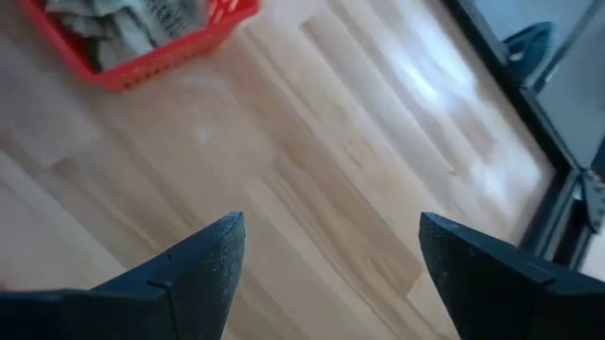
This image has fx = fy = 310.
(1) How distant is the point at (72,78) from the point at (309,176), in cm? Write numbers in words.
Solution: Seventeen centimetres
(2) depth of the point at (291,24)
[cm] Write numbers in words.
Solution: Twenty-six centimetres
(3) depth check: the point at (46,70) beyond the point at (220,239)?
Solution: Yes
